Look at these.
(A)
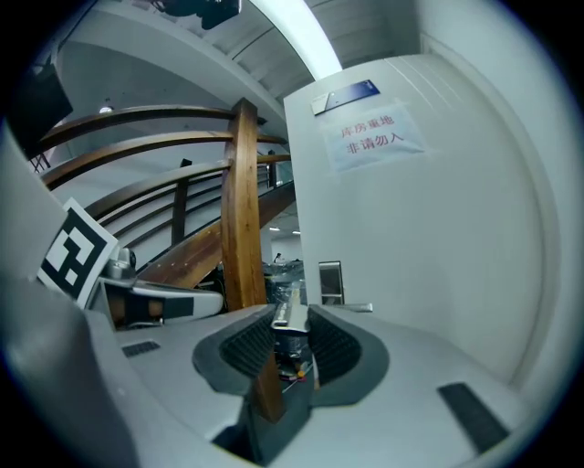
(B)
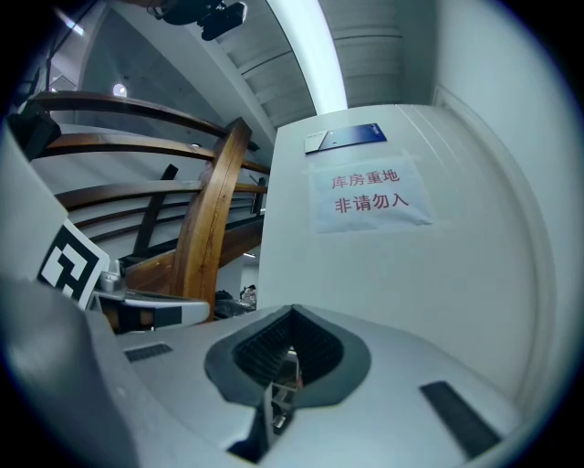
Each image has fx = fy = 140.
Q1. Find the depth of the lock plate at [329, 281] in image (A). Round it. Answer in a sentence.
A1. Along the camera's viewing axis, the lock plate at [329, 281] in image (A) is 40 cm out.

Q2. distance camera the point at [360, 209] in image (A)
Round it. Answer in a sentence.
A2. The z-distance from the camera to the point at [360, 209] in image (A) is 37 cm.

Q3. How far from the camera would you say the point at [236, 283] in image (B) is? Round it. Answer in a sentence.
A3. The camera sees the point at [236, 283] in image (B) at a depth of 265 cm.

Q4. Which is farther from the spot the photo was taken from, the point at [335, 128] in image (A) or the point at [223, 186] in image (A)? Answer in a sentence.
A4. Comparing the point at [223, 186] in image (A) and the point at [335, 128] in image (A), the more distant object is the point at [223, 186] in image (A).

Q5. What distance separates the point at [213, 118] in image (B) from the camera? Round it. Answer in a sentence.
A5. From the look of it, the point at [213, 118] in image (B) is 118 cm from the camera.

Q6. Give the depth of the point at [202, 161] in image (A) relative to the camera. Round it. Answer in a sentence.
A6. Looking through the camera, the point at [202, 161] in image (A) is about 172 cm away.

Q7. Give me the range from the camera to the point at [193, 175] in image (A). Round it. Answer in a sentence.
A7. The distance from the camera to the point at [193, 175] in image (A) is 50 cm.

